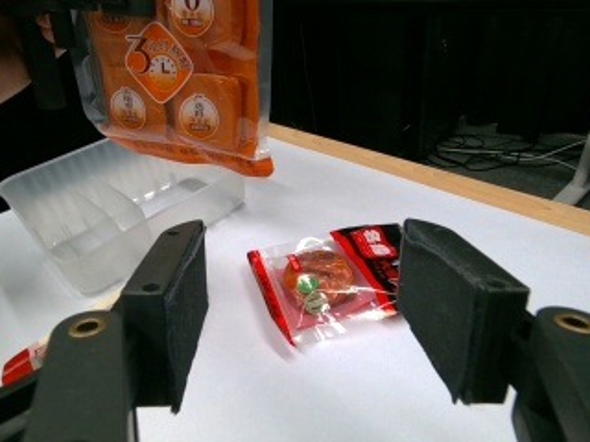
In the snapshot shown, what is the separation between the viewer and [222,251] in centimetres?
41.3

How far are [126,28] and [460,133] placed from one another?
2066 millimetres

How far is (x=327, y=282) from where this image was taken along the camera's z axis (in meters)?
0.329

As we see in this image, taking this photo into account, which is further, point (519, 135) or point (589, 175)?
point (519, 135)

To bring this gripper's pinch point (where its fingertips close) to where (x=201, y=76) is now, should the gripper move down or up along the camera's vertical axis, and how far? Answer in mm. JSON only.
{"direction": "up", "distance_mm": 118}

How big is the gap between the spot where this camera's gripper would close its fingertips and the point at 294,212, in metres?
0.346

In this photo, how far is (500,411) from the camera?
253 millimetres

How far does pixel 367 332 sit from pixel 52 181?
0.368m

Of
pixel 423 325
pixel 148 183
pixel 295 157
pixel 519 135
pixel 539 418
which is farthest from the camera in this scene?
pixel 519 135

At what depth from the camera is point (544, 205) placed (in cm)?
45.2

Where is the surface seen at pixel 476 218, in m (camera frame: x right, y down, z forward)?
(0.183, -0.003, 0.417)

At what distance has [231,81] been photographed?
0.292 metres

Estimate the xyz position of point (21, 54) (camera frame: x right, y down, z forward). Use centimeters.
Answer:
(-23.4, -14.3, 32.5)

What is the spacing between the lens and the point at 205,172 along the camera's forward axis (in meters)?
0.535

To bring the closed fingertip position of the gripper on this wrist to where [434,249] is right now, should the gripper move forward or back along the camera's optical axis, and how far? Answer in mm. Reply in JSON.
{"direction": "back", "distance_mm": 24}

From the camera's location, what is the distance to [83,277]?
355 mm

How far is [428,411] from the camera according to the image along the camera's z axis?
0.257 metres

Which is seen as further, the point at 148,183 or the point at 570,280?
the point at 148,183

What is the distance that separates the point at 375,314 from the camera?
1.030ft

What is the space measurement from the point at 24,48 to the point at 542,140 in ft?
7.074

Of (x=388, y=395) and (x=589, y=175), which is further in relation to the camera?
(x=589, y=175)

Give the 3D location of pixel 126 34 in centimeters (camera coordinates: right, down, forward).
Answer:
(-13.0, -14.5, 30.0)

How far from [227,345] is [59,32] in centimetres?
27.6

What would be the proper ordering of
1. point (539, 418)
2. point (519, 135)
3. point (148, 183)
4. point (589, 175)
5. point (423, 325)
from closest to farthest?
point (539, 418) → point (423, 325) → point (148, 183) → point (589, 175) → point (519, 135)

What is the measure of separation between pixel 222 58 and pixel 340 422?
10.33 inches

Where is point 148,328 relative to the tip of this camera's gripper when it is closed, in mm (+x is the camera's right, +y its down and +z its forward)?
(-27, 10, -44)

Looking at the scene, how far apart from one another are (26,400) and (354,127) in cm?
179.3
